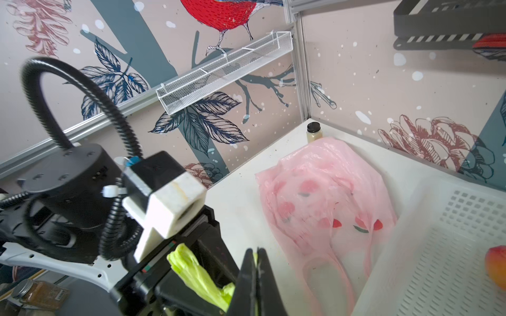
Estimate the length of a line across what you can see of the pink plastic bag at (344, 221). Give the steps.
Actual size ≈ 28.4 cm
Edges: (284, 252), (389, 198)
Size in pixels = √((389 − 284)² + (252 − 198)²) = 118 px
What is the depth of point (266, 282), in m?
0.070
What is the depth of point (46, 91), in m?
0.433
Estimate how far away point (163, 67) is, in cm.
53.1
